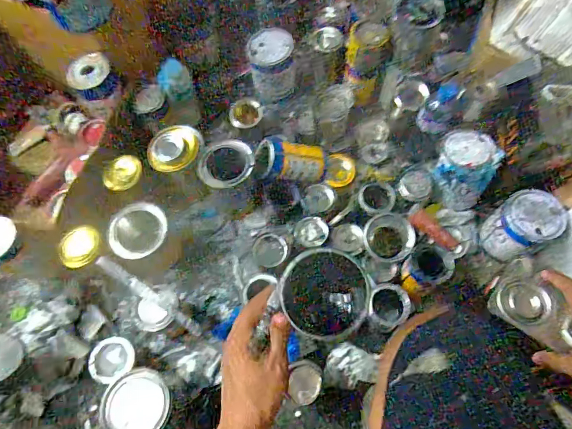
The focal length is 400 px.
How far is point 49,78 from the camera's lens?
2.999 ft

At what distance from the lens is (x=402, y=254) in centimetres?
75.5

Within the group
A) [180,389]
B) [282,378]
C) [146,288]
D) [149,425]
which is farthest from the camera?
[180,389]

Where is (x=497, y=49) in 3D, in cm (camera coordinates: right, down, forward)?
(40.5, -31.6, 76.9)

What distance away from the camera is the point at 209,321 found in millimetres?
803

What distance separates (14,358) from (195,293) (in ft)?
1.02

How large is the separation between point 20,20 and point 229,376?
0.88 metres

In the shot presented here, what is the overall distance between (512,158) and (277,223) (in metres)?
0.46

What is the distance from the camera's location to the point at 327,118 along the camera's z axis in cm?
86.2

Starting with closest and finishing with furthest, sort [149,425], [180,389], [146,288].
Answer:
[149,425], [146,288], [180,389]

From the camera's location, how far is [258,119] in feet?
3.08

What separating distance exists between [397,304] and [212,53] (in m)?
0.64

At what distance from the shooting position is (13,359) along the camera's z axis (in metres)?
0.67

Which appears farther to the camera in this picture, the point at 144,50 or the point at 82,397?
the point at 144,50

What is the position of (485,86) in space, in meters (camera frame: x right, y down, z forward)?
(0.380, -0.244, 0.765)

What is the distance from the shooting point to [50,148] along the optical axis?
92.9 centimetres

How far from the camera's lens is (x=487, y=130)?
76.7 centimetres

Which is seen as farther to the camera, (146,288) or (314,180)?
(314,180)

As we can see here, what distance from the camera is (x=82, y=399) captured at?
73.4cm

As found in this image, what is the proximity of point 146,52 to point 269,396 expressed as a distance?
2.307 ft

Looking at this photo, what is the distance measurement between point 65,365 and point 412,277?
65.2cm

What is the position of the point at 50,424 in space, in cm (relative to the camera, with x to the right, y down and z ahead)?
(-41.5, 37.0, 71.4)

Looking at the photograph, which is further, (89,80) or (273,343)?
(89,80)
